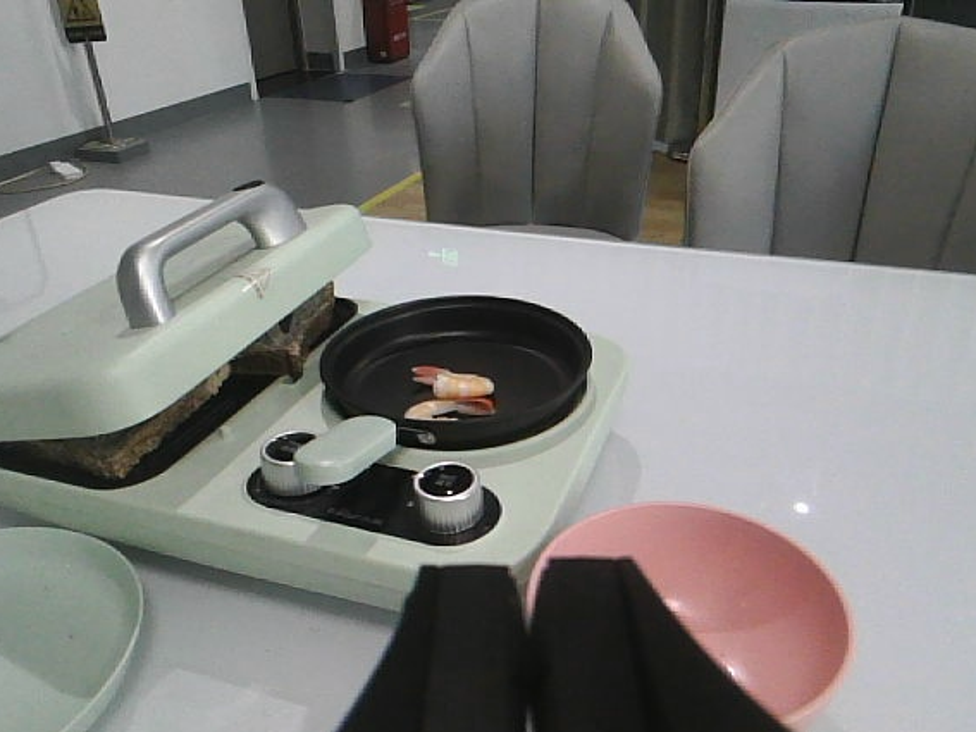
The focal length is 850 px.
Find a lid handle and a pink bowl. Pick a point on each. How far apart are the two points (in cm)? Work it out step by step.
Lid handle: pixel (262, 207), depth ≈ 50.2 cm
Pink bowl: pixel (747, 593), depth ≈ 40.6 cm
Gap in the image plane ≈ 33.0 cm
Depth gap = 50.2 − 40.6 = 9.6 cm
Distance = √(gap in the image plane² + depth gap²) = √(33.0² + 9.6²) = 34.4 cm
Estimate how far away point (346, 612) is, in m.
0.437
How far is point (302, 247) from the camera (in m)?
0.518
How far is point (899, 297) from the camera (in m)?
0.762
